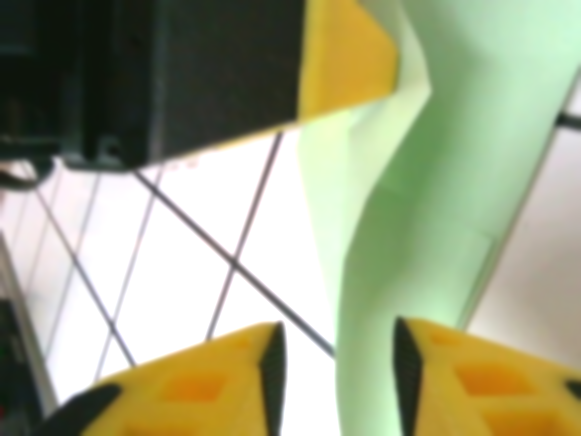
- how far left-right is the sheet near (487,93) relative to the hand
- Right 46 mm.
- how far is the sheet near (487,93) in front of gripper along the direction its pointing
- 57 mm.
